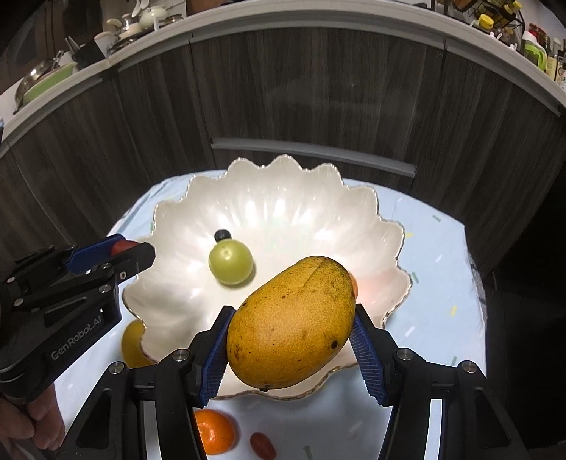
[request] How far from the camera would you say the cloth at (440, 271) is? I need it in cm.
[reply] Approximately 24.2 cm.
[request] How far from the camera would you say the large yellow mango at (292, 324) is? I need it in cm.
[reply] Approximately 8.6 cm.
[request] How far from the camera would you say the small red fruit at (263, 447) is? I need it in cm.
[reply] Approximately 13.1 cm.
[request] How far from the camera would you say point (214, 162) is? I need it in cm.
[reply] Approximately 71.0 cm.
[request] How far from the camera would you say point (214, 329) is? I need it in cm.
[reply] Approximately 9.1 cm.
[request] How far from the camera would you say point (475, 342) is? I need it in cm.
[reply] Approximately 16.9 cm.
